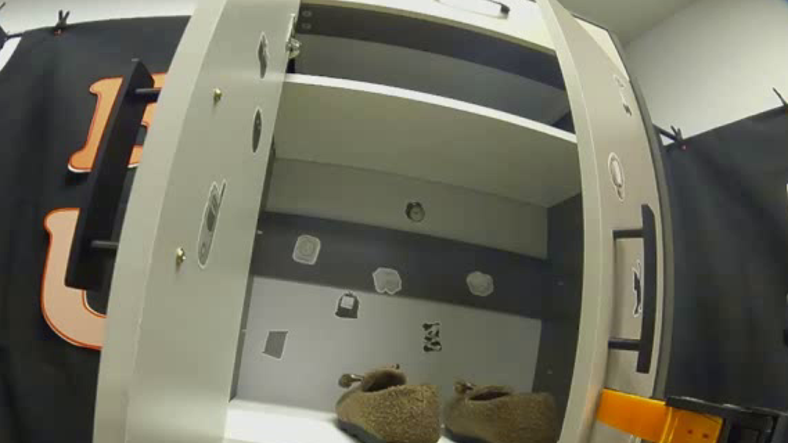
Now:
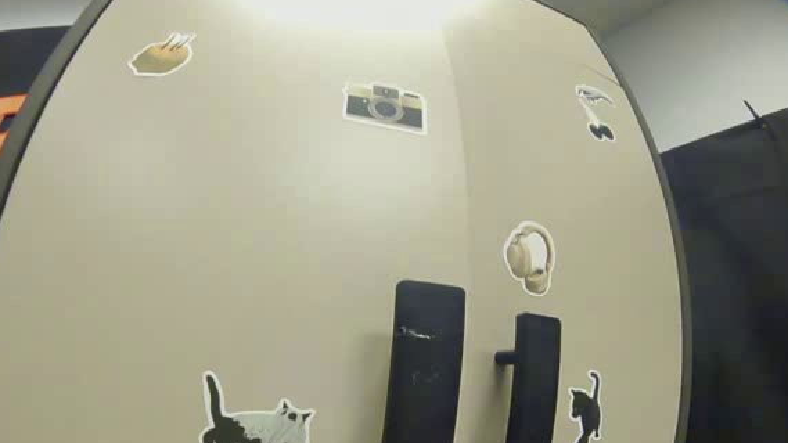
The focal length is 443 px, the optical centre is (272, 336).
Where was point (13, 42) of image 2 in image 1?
[134, 28]
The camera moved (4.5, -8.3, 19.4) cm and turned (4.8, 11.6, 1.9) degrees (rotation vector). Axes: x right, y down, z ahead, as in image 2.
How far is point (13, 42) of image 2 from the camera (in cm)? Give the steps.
Match in image 1: (134, 28)
Lens distortion: too large to triangulate
Depth ≈ 75.8 cm
